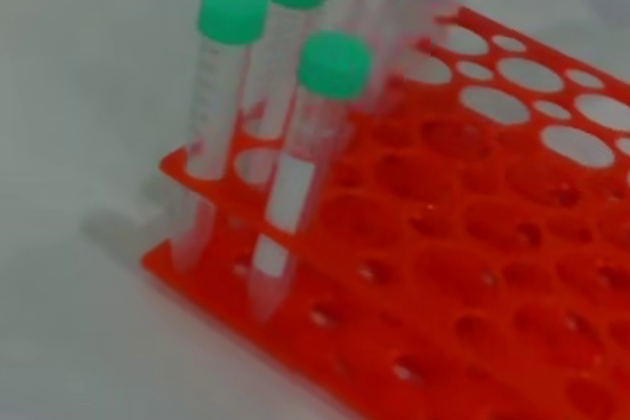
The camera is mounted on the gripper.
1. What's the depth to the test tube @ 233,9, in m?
0.308 m.
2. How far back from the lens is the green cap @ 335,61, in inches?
11.6 in.
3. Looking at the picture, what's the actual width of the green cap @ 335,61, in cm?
1.9 cm.
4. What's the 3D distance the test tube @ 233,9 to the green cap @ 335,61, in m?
0.036 m.
